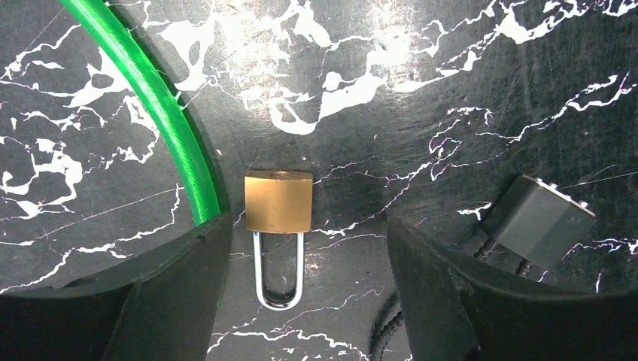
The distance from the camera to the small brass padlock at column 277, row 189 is 136 mm.
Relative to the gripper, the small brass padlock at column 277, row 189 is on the left.
